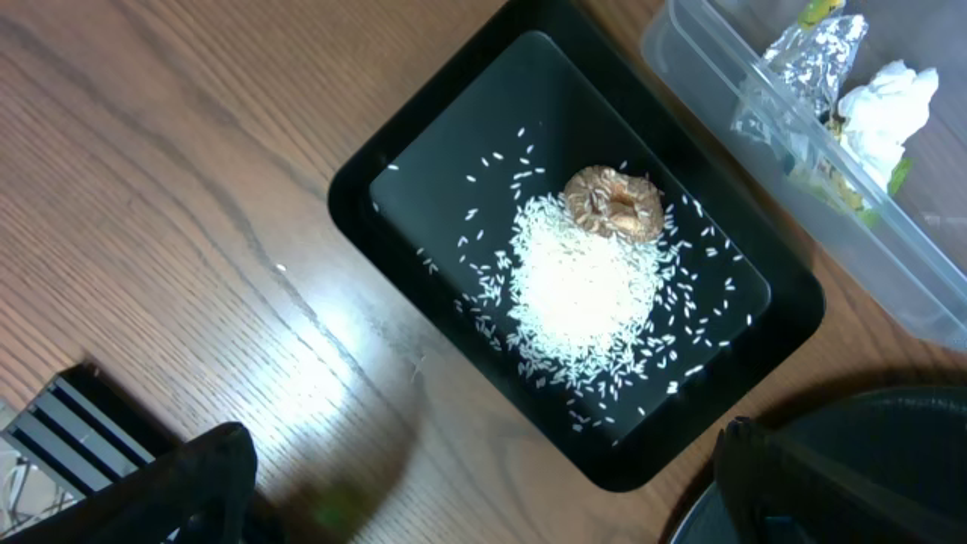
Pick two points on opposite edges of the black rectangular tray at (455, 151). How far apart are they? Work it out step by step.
Actual size ≈ 28.0 cm
Edges: (426, 85), (738, 401)
Size in the image = sqrt((738 - 426)^2 + (401 - 85)^2) = 444 px
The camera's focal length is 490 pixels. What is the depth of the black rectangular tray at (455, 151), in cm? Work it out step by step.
Depth = focal length * actual size / size in the image = 490 * 28.0 / 444 = 30.9 cm
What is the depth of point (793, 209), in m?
0.325
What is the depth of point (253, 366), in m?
0.339
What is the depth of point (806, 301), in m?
0.310
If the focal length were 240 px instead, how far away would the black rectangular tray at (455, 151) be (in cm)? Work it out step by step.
Depth = focal length * actual size / size in the image = 240 * 28.0 / 444 = 15.1 cm
